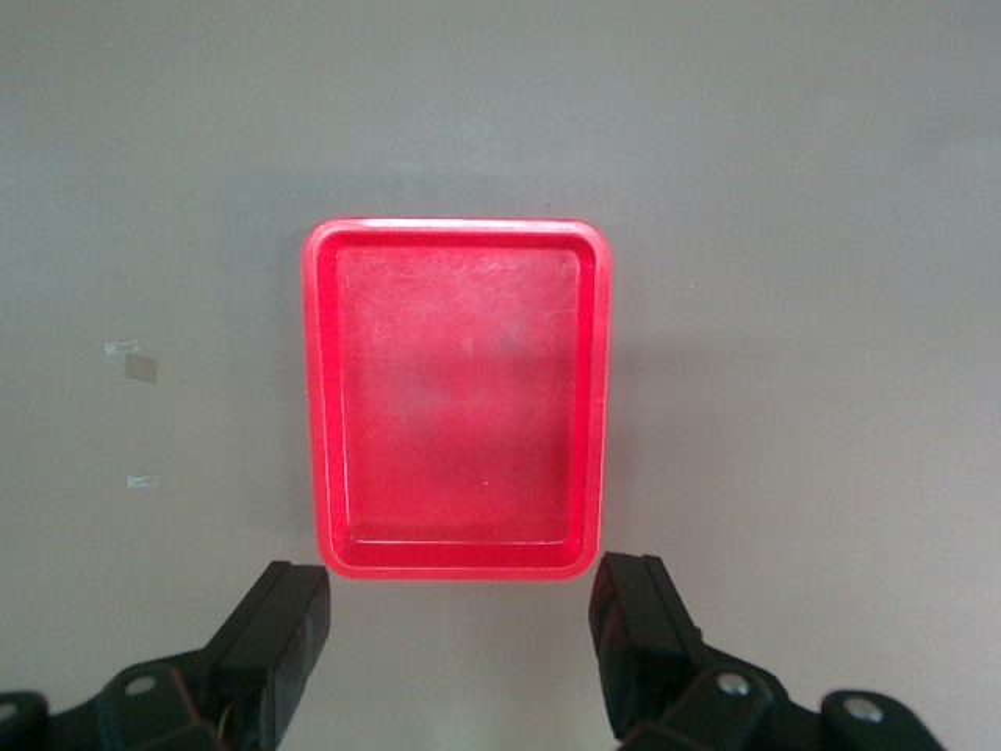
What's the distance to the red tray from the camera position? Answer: About 555 millimetres.
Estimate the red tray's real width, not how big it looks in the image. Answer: About 261 millimetres.
